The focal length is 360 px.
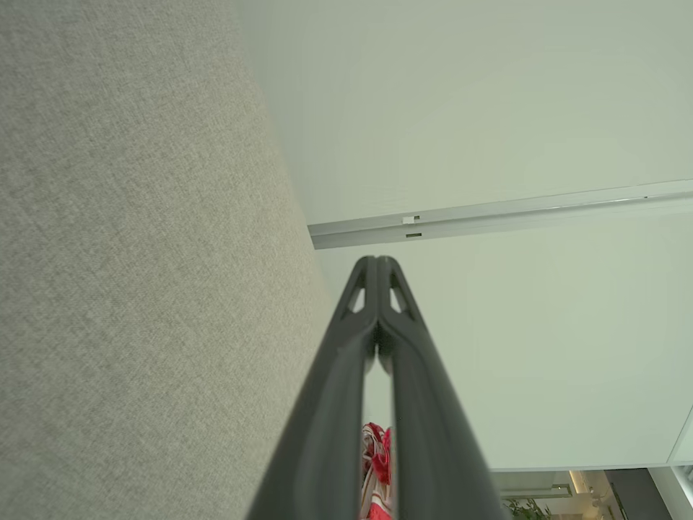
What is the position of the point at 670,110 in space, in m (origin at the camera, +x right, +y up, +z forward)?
(0.555, 0.256, 0.551)

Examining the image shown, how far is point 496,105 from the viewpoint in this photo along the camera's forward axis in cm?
60.0

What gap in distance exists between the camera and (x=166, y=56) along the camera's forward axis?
0.21 meters

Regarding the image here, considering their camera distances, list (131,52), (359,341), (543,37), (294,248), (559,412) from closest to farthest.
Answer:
(359,341) → (131,52) → (294,248) → (543,37) → (559,412)

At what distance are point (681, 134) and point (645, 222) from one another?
0.558 ft

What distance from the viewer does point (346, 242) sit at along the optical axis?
2.658ft

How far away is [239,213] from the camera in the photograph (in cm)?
27.9

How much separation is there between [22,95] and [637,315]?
1036 mm

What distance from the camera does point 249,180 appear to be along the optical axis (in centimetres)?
29.9

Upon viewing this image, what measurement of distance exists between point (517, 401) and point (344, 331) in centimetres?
113.5

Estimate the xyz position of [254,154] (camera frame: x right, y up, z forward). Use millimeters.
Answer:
(-82, 94, 315)

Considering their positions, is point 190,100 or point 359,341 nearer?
point 359,341

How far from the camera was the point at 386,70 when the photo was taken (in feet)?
1.96

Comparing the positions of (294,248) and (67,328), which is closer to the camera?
(67,328)

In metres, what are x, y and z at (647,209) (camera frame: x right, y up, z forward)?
(0.582, 0.097, 0.638)

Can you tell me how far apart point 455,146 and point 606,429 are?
0.98 m

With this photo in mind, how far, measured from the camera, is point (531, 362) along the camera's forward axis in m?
0.92

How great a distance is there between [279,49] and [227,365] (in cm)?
56.8

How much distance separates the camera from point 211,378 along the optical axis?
23.1cm

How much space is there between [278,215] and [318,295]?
0.466 ft

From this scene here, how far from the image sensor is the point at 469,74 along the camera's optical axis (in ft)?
1.90

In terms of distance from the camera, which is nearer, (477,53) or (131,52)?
(131,52)

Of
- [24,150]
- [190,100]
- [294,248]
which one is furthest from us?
[294,248]
